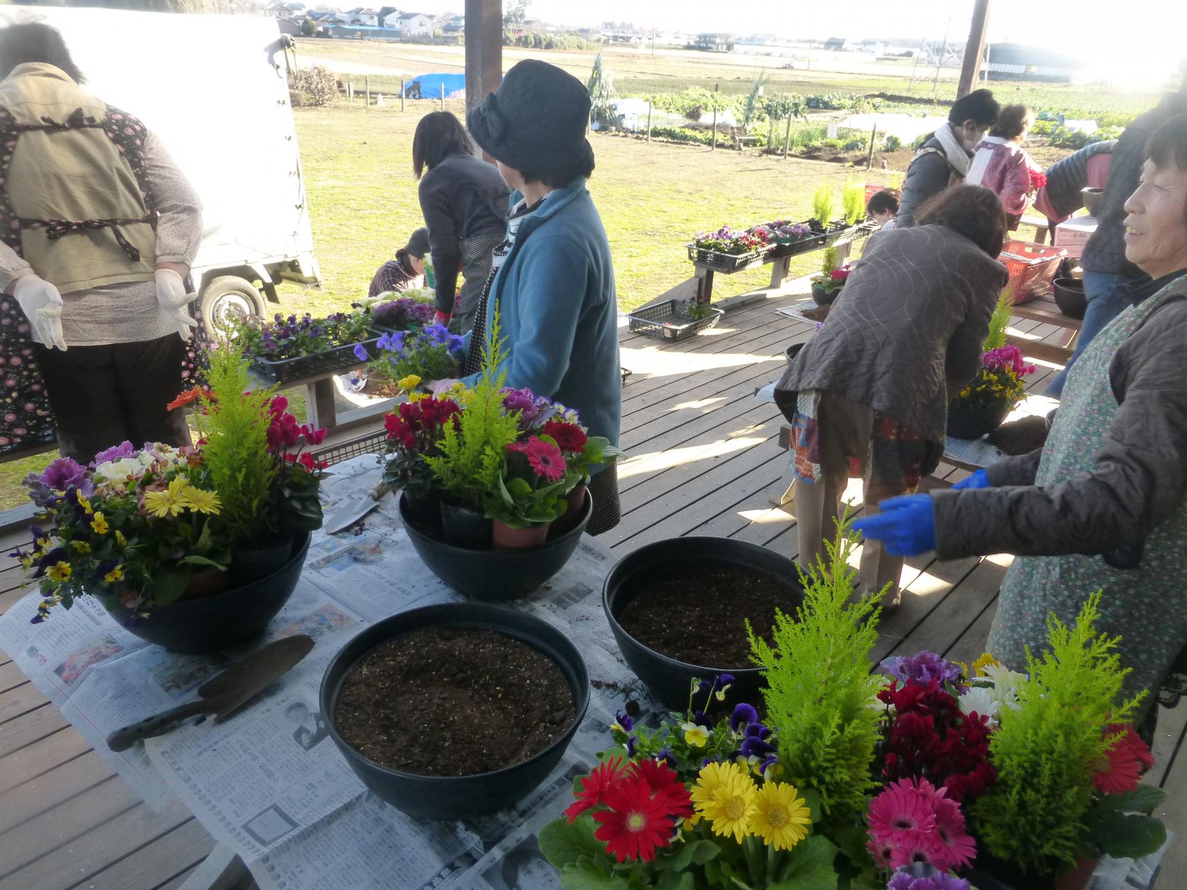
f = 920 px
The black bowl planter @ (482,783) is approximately 0.29 m in width.
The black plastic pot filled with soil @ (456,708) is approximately 0.34 m in width.
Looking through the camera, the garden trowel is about 1.25 m away.
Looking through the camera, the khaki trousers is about 2.67 m away.
